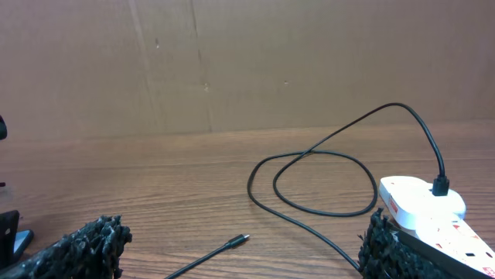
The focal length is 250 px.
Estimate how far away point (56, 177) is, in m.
0.523
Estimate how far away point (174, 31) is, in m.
0.571
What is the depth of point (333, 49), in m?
0.553
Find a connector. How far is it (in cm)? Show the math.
Position in the image: (441, 182)
Endpoints: (439, 195), (443, 175)
Size in the image = sqrt((443 - 439)^2 + (195 - 175)^2) = 20 px
Actual size ≈ 2.4 cm
Depth = focal length * actual size / size in the image = 250 * 2.4 / 20 = 30.0 cm
